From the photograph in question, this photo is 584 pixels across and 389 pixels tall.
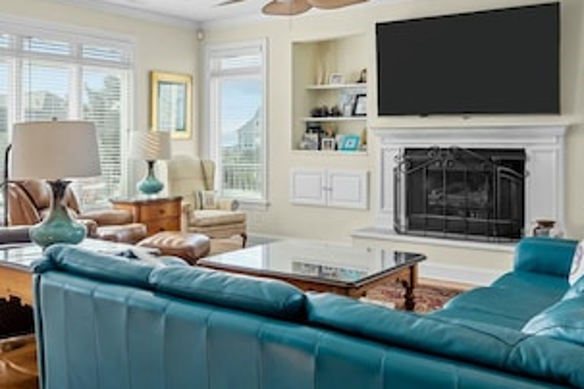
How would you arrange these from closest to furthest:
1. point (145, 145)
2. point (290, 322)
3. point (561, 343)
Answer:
point (561, 343) < point (290, 322) < point (145, 145)

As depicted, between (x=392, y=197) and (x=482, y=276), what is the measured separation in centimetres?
109

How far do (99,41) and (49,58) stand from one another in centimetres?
67

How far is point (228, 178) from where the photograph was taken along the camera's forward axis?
25.1ft

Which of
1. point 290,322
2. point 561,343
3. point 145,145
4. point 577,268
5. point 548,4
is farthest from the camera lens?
point 145,145

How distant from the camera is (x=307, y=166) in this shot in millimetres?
6959

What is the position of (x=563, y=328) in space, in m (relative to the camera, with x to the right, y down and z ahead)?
(0.65, 0.32, 1.67)

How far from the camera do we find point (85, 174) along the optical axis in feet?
9.82

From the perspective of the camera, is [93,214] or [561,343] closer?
[561,343]

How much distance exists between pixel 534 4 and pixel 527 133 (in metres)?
1.10

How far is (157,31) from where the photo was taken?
707cm

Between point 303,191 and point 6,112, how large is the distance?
316cm

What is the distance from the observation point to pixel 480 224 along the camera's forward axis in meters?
5.93

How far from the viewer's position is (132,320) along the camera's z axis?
7.09 feet

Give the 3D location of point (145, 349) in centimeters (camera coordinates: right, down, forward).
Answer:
(-49, 51, 213)

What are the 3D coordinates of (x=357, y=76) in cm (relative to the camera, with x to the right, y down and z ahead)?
(70, -130, 694)

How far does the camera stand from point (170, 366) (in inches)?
81.6

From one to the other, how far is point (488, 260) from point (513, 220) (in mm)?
412

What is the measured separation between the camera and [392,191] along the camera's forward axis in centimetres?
635

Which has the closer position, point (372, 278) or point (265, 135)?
point (372, 278)

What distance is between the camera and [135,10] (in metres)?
6.73

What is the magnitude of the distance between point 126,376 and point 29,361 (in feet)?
5.27

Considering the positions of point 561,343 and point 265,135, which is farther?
point 265,135
